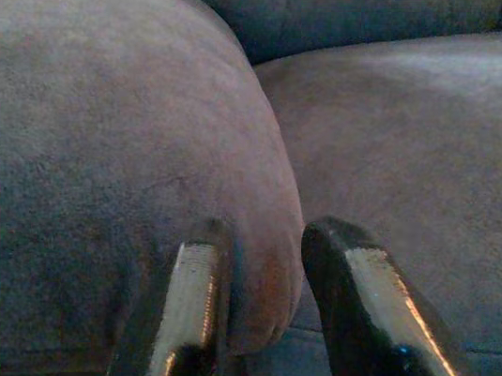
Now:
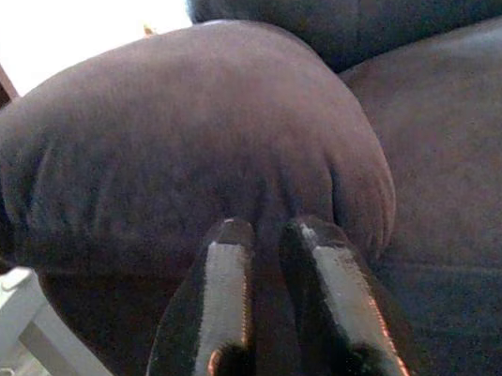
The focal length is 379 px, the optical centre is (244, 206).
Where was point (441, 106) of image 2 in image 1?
[361, 134]
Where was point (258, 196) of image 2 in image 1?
[115, 285]
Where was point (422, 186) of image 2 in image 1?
hidden
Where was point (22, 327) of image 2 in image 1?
out of view
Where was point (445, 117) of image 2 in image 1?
[364, 150]
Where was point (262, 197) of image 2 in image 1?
[121, 287]
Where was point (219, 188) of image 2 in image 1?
[51, 271]
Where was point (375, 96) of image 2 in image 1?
[293, 105]
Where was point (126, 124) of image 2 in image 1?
out of view
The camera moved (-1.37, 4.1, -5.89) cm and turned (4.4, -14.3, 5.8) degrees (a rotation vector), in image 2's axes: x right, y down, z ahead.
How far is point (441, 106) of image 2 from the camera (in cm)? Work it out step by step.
In image 1: (361, 134)
Lens distortion: small
With the camera's turn undone = (361, 134) rotated by (-4.4, 14.3, -5.8) degrees = (465, 140)
Disparity in y = 140 − 106 = 34 px
Pixels from centre = 140 − 206 = -66 px
Depth = (focal length × move down − pixels from centre × move ahead) ÷ disparity = (379 × 4.1 − (-66) × (-5.89)) ÷ 34 = (1553.9 − 388.74) ÷ 34 = 1165.16 ÷ 34 = 34.3 cm
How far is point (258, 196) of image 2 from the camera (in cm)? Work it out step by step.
In image 1: (115, 285)
Lens distortion: small
With the camera's turn undone = (115, 285) rotated by (-4.4, 14.3, -5.8) degrees = (222, 319)
Disparity in y = 319 − 196 = 123 px
Pixels from centre = 319 − 206 = 113 px
Depth = (focal length × move down − pixels from centre × move ahead) ÷ disparity = (379 × 4.1 − 113 × (-5.89)) ÷ 123 = (1553.9 − (-665.57)) ÷ 123 = 2219.47 ÷ 123 = 18.0 cm
